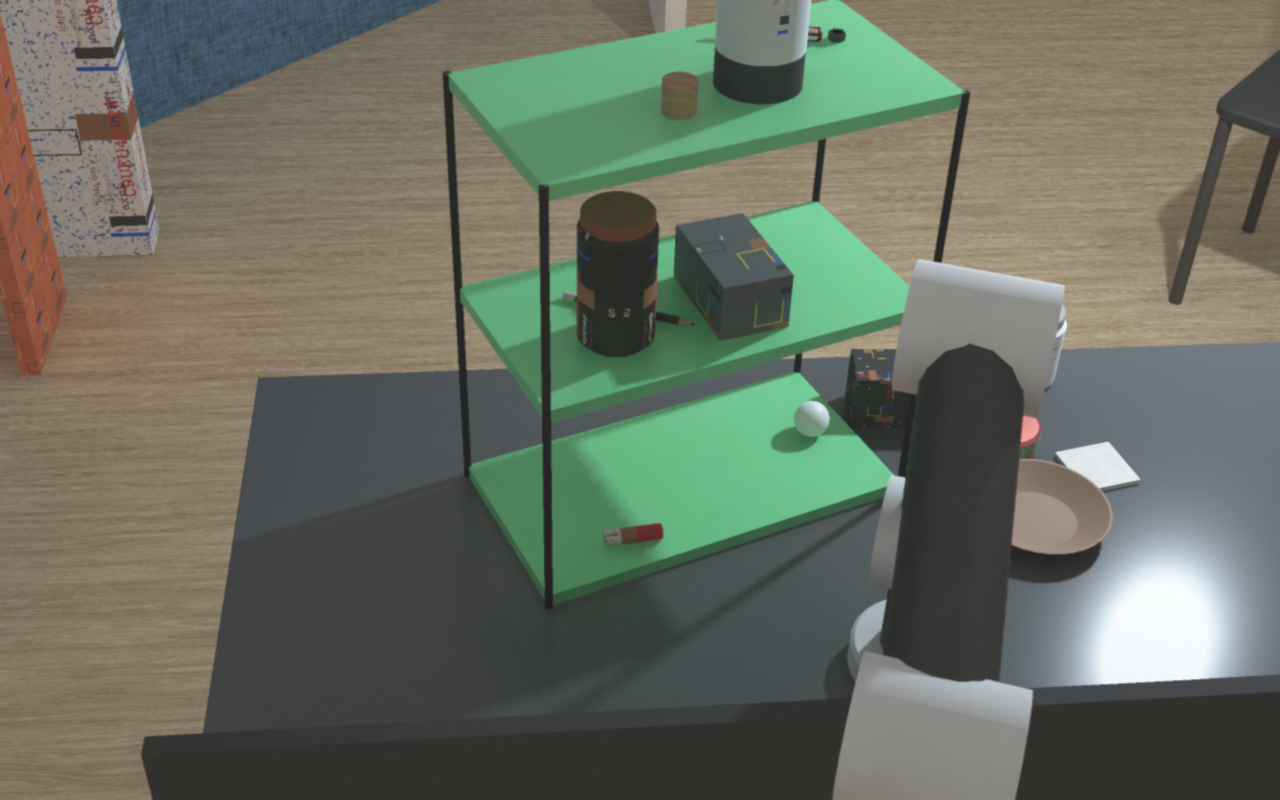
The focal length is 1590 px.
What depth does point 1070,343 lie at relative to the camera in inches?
126.97

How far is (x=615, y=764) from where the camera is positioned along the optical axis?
140.7cm

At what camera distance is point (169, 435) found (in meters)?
2.921

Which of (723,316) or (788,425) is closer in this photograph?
(723,316)

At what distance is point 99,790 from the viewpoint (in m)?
2.290

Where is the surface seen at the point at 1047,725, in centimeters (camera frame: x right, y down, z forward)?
(36.6, 29.2, 143.0)

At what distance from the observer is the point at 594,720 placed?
1.384 m

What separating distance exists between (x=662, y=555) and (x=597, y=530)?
0.082 metres

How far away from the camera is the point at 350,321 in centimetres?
321.9

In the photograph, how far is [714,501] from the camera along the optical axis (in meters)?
1.826

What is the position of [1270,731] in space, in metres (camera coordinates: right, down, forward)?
(0.580, 0.305, 1.466)

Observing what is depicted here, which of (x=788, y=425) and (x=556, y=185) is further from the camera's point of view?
(x=788, y=425)

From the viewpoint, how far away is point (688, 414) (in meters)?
1.951

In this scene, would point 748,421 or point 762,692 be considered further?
point 748,421

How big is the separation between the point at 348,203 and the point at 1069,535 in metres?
2.185

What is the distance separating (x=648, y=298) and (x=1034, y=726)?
0.547m

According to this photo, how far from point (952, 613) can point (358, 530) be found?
2.833 feet

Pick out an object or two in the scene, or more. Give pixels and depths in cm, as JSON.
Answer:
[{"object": "cylinder", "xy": [679, 95], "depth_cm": 147.6}, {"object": "ball", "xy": [811, 419], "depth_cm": 189.5}]
